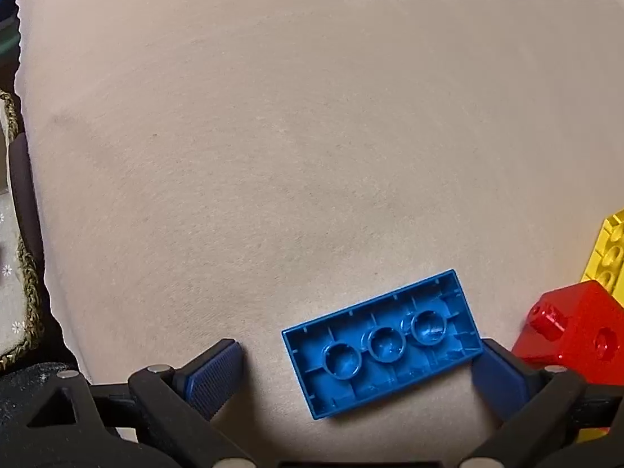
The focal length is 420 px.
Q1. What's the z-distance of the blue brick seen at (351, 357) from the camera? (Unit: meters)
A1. Approx. 0.138m

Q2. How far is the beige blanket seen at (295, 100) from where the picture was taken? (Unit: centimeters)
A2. Approx. 17.7cm

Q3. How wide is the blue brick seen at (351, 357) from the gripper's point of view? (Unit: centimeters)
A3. Approx. 3.2cm

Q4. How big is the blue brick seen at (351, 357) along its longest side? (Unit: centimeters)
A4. Approx. 6.3cm

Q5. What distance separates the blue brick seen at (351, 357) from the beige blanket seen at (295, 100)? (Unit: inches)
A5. Approx. 4.4in

